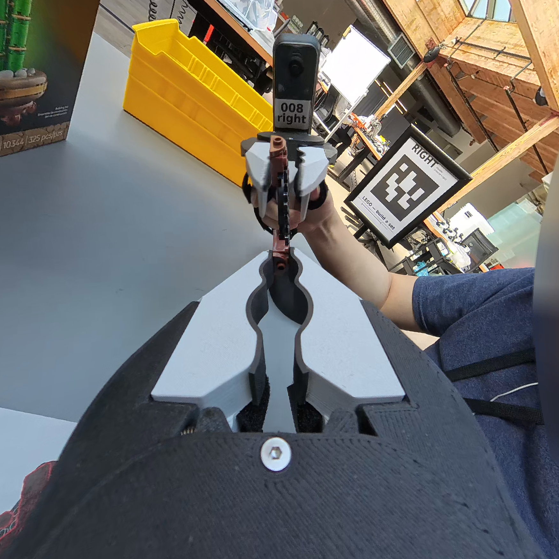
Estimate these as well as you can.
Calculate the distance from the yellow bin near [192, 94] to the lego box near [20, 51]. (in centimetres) Somewhere around 21.5 centimetres.
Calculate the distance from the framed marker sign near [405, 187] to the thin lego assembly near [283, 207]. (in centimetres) Somewhere around 85.6 centimetres.
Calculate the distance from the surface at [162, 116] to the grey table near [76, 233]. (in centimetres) Somewhere around 25.1 centimetres.
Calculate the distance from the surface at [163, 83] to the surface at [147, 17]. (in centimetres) Somewhere around 383.7 centimetres.
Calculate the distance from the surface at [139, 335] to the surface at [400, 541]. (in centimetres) Somewhere around 22.0 centimetres.
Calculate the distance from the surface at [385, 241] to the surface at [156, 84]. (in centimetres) Somewhere around 79.5 centimetres.
